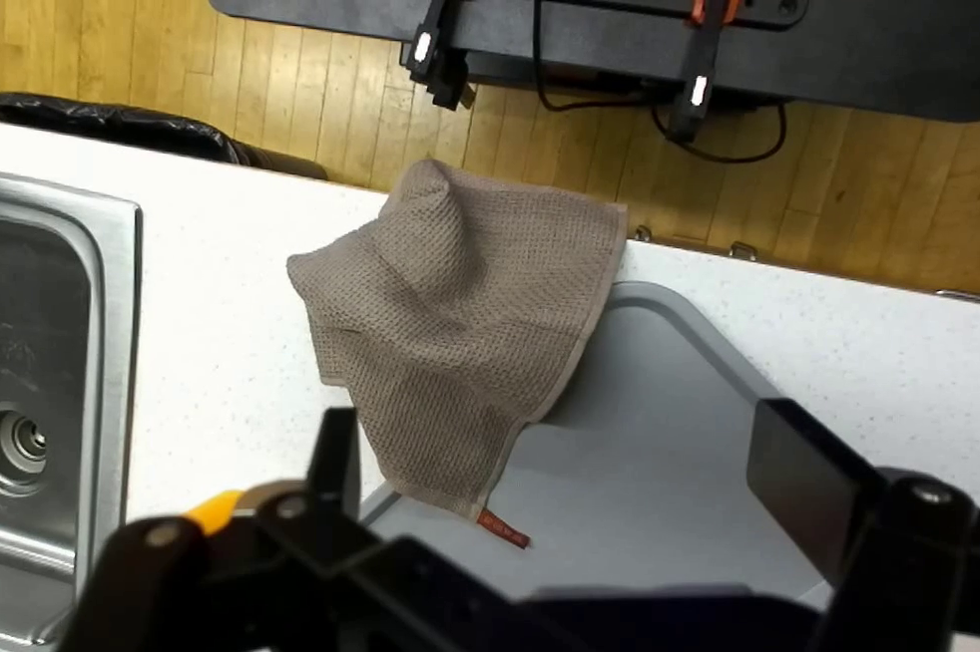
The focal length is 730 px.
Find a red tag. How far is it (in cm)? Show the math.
Position in the image: (489, 519)
Opposite edges: (480, 514), (527, 545)
Span in the image = sqrt((527 - 480)^2 + (545 - 514)^2) = 56 px
Physical span ≈ 4.6 cm
Depth = focal length * physical span / span in the image = 730 * 4.6 / 56 = 60.0 cm
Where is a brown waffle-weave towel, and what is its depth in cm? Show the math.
Position in the image: (454, 295)
Opposite edges: (379, 463), (484, 179)
Span in the image = sqrt((484 - 379)^2 + (463 - 179)^2) = 303 px
Physical span ≈ 23.3 cm
Depth = focal length * physical span / span in the image = 730 * 23.3 / 303 = 56.1 cm
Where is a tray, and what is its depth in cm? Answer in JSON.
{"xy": [640, 514], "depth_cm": 57.1}
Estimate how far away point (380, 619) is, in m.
0.09
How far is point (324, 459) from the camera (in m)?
0.13
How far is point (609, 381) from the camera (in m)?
0.55
